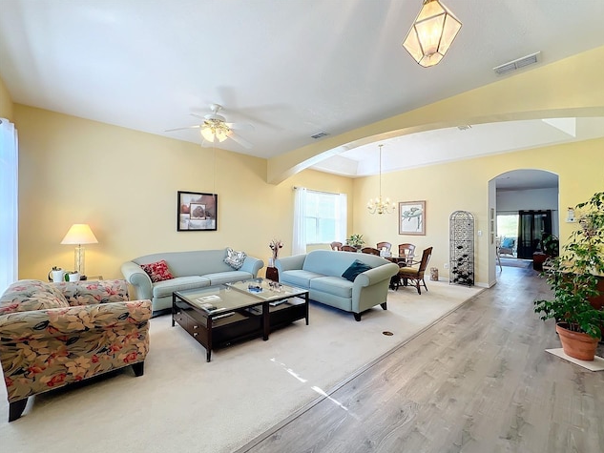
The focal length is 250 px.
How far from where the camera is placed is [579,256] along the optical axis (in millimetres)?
2764

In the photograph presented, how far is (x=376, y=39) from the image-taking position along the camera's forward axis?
7.05 ft

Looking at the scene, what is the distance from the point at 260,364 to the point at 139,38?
3.24 metres

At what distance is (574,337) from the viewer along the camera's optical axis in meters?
2.65

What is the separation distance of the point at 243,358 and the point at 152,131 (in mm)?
4127

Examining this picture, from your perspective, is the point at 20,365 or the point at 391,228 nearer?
the point at 20,365

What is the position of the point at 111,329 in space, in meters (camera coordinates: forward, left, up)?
(2.19, 1.65, -0.89)

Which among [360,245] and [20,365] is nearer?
[20,365]

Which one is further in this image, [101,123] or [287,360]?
[101,123]

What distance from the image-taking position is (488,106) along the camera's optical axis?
9.36 ft

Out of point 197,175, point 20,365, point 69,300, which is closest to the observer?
point 20,365

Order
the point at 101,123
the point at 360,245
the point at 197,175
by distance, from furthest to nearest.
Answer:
1. the point at 360,245
2. the point at 197,175
3. the point at 101,123

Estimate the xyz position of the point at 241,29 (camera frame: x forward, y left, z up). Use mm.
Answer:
(2072, 494, 1633)

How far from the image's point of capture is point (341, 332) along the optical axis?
335 centimetres

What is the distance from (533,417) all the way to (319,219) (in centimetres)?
619

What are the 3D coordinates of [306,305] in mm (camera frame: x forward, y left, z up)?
(3572, -73, -1127)

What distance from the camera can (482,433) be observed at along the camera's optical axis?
1.73 metres

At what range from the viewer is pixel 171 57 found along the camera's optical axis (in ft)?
8.03

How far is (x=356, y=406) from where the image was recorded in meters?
1.99

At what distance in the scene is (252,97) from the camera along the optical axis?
3192mm

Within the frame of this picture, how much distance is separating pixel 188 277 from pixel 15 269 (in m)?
2.11

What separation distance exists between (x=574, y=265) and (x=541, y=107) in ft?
5.75

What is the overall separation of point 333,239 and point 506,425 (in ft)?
21.1
